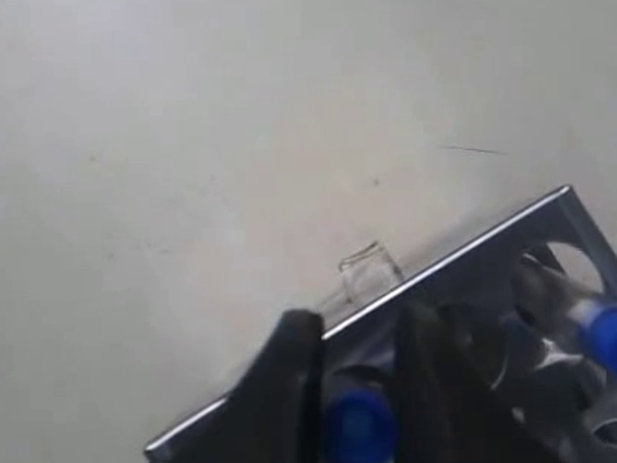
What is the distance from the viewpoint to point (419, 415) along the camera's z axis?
0.304ft

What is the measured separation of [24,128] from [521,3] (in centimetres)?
17.9

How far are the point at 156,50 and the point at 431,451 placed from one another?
0.680ft

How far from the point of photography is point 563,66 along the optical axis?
0.254 metres

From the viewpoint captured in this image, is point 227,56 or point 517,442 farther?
point 227,56

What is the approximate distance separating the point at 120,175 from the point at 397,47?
105 mm

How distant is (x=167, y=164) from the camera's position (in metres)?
0.255

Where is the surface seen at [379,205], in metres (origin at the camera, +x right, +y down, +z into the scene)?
(0.024, -0.009, 0.251)

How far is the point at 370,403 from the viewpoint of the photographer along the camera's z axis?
0.120 meters

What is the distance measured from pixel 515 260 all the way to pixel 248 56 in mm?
136

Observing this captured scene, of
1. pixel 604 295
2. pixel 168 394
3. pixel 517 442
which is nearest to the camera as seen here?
pixel 517 442

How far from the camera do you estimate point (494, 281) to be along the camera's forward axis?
0.530ft

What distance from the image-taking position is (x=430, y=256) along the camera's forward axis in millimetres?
249

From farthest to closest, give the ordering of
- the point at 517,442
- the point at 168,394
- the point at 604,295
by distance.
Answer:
the point at 168,394, the point at 604,295, the point at 517,442

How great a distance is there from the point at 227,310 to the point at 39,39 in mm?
114

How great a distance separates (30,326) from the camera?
0.251 metres

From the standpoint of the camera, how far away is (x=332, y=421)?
11.7cm

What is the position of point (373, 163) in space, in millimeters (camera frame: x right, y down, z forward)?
(22, -23, 253)

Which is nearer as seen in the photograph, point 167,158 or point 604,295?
point 604,295

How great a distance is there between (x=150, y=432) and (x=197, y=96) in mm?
110

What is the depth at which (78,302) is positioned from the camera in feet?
0.825

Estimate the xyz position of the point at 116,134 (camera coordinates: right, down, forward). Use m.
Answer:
(-0.065, -0.033, 0.257)

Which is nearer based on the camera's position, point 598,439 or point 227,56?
point 598,439
